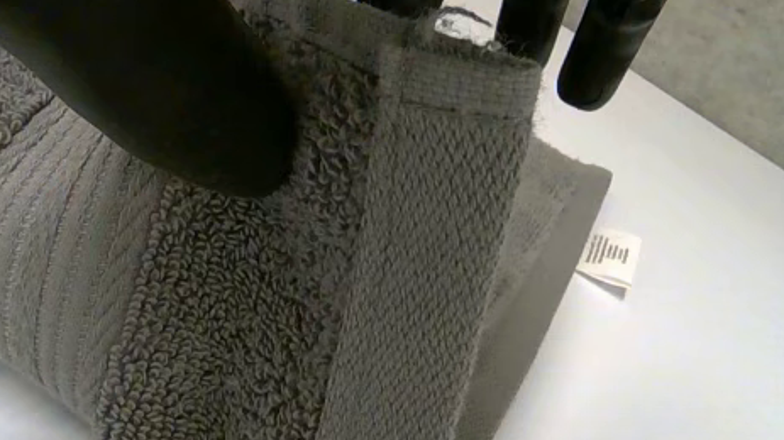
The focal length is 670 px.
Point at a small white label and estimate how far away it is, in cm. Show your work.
Position in the image: (610, 256)
Endpoints: (584, 246), (636, 267)
Apparent span = sqrt((636 - 584)**2 + (267 - 246)**2) = 56 px
Actual span ~ 2.7 cm
Depth = focal length * actual span / apparent span = 670 * 2.7 / 56 = 32.3 cm
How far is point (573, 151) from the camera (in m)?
0.39
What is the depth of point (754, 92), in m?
0.57
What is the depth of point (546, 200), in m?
0.31
